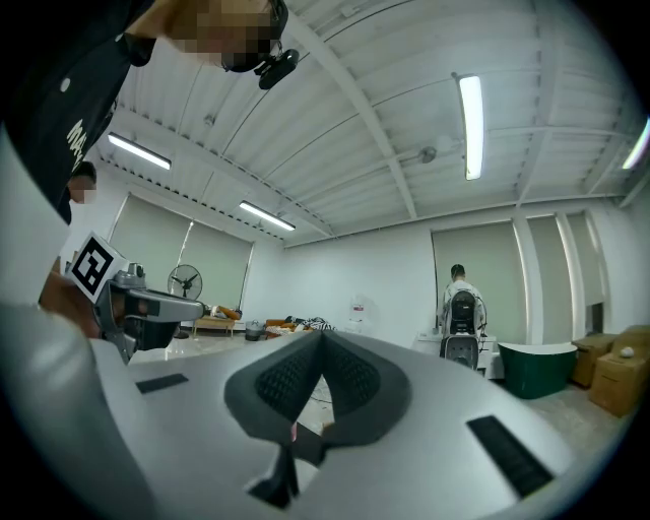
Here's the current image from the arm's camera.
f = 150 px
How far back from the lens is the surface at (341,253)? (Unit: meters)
Roughly 3.433 m from the viewpoint.

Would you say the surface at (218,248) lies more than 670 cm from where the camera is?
no

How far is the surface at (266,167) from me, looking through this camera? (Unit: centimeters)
Looks like 193.5 cm.

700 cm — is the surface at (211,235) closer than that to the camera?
yes

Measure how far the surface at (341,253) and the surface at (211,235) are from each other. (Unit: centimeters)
Around 330.7 cm.

